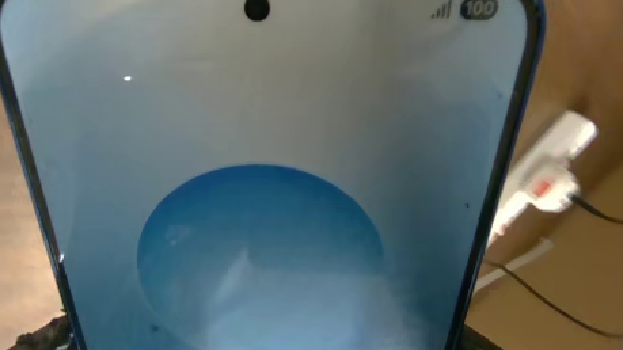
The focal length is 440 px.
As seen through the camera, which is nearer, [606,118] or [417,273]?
[417,273]

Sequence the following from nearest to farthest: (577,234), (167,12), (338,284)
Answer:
1. (167,12)
2. (338,284)
3. (577,234)

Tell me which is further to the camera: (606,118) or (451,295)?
(606,118)

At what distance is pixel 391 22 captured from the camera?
0.200ft

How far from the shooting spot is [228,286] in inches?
3.10

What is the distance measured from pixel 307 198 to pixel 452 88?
0.03 meters

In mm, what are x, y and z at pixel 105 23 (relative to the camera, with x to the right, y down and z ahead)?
(-29, -21, 59)

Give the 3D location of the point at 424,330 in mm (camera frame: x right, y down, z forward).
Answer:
(21, 29, 85)

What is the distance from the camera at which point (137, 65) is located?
0.203 feet

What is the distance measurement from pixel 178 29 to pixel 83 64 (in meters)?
0.01

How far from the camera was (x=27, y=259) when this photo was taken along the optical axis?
224 millimetres

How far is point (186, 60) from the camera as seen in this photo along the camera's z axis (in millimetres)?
62

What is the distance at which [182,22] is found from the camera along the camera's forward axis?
0.197 ft

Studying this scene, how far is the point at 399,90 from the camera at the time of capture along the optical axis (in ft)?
0.21

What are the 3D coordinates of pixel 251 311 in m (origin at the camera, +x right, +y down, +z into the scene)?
(-0.011, 0.026, 0.081)

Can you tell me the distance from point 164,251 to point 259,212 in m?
0.02

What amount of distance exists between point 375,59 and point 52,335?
3.17 inches

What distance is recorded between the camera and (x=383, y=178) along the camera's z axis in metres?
0.07

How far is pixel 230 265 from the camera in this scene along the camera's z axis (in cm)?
7.7

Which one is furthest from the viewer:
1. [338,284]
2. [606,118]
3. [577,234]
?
[577,234]

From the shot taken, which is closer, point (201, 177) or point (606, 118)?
point (201, 177)

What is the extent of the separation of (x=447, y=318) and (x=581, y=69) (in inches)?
18.76
